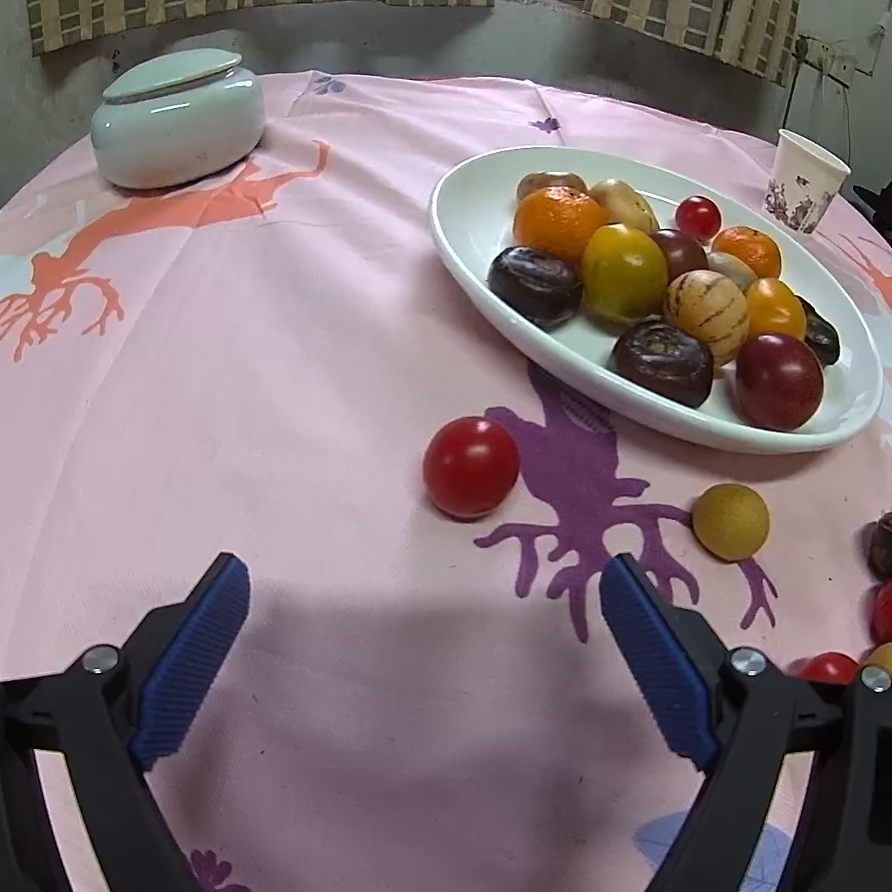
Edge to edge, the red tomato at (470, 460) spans 0.030 m.
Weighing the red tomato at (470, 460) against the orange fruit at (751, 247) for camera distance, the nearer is the red tomato.
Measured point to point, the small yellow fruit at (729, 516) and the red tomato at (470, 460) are 0.087 m apart.
